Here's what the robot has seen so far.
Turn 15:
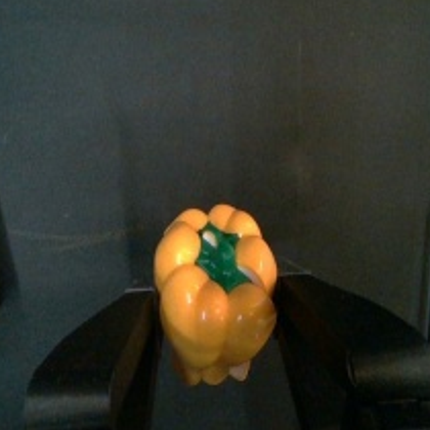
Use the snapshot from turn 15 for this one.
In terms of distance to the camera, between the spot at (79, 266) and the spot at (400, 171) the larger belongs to the spot at (400, 171).
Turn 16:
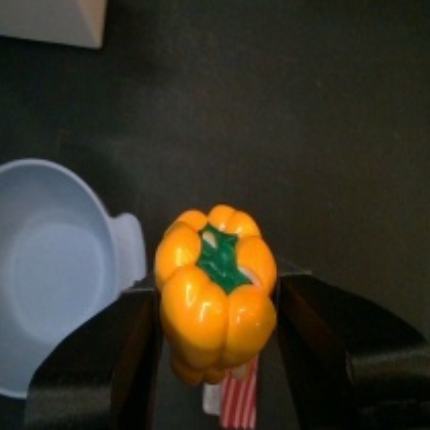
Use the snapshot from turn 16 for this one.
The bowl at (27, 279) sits 25.1 cm from the camera.
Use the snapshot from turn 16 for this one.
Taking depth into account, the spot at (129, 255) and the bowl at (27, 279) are 10.1 cm apart.
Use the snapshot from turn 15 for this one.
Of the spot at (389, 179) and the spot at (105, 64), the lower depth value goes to the spot at (105, 64).
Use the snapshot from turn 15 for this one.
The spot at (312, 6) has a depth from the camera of 19.4 cm.
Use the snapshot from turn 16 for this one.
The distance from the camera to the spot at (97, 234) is 25.3 cm.
